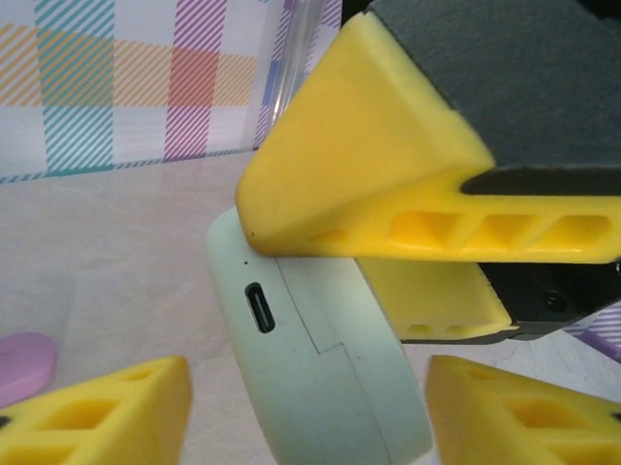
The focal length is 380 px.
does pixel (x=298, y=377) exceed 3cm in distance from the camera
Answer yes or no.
Yes.
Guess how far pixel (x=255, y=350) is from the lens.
6.6cm.
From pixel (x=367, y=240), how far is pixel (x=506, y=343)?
47.0cm.
